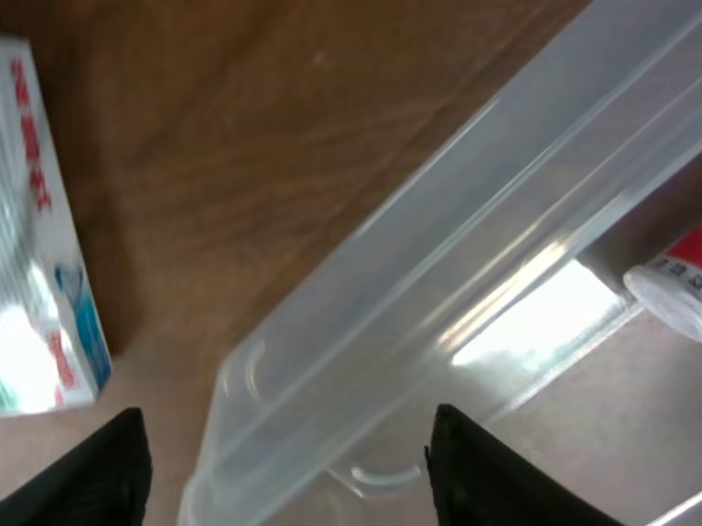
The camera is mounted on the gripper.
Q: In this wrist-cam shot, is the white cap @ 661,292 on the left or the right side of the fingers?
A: right
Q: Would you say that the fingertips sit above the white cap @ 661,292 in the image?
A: no
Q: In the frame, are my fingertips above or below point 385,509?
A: above
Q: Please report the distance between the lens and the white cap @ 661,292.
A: 168 mm
